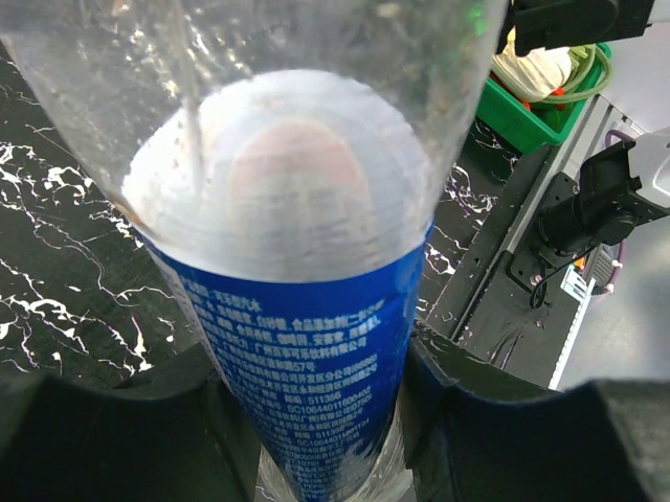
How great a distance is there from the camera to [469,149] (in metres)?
0.559

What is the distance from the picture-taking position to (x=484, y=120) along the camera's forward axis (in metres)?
0.576

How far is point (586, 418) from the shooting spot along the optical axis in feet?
0.109

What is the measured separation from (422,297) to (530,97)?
304 millimetres

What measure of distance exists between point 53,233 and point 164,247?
1.309 ft

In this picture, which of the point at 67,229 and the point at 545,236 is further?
the point at 545,236

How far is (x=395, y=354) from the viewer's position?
0.253 ft

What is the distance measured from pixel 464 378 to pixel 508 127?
0.563 m

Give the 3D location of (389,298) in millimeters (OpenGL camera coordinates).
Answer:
(8, -7, -63)

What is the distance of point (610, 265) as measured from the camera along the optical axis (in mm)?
553

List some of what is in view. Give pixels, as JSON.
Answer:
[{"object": "clear Pepsi-labelled plastic bottle", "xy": [315, 346]}]

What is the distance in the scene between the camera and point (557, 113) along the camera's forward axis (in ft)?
1.869

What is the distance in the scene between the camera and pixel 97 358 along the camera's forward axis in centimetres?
35.1

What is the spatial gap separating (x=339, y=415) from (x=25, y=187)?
1.424 feet

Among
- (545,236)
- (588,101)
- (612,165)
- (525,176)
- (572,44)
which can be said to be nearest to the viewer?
(572,44)

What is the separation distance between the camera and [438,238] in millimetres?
495

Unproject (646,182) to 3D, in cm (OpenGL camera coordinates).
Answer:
(29.8, 7.0, -38.8)

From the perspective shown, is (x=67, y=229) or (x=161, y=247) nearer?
(x=161, y=247)
